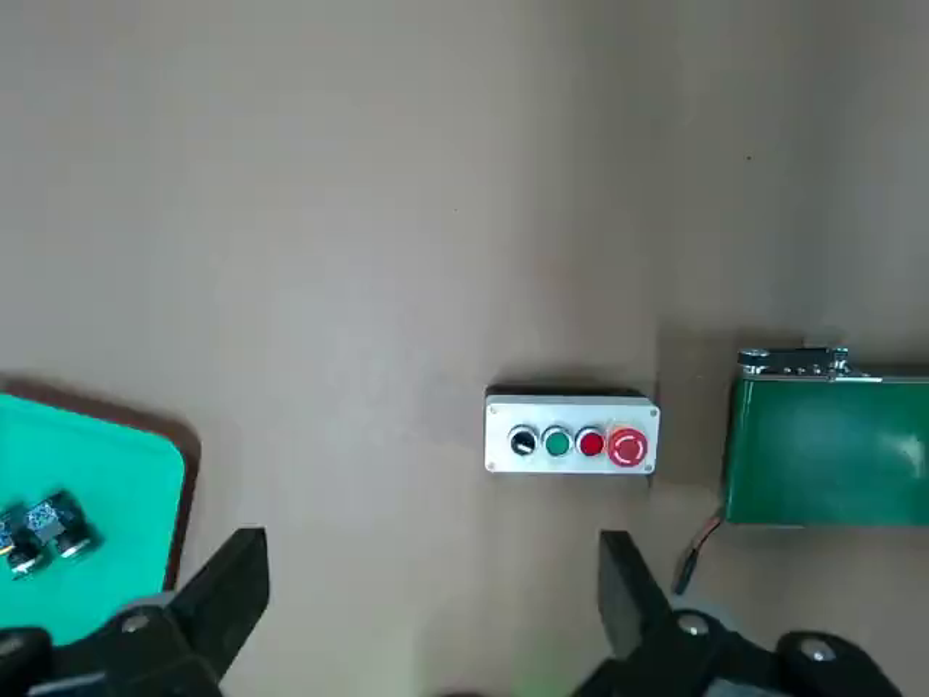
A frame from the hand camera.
Robot, how far are your fingertips from the white control box at (x=543, y=434) (centimeters)?
Answer: Distance from the claw tips to the white control box at (x=543, y=434) is estimated at 40.4cm.
if the hand moves 30cm straight ahead, does it still fall short of the red button at (x=627, y=446)
Return a boolean.
Answer: true
What's the horizontal offset of the red button at (x=627, y=446) from the tool tip in this view (centimeters)?
Answer: Seen from the wrist camera, the red button at (x=627, y=446) is offset from the fingertips by 15.6cm to the right.
